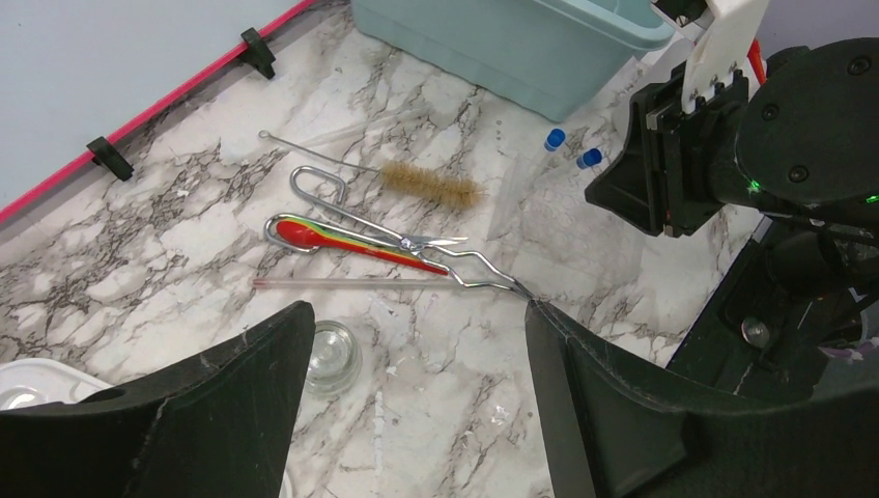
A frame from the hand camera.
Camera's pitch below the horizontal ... 67 deg
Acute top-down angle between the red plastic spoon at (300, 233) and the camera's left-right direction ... 8 deg
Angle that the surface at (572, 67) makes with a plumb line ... 9 deg
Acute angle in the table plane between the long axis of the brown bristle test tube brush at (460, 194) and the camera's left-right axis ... 12 deg
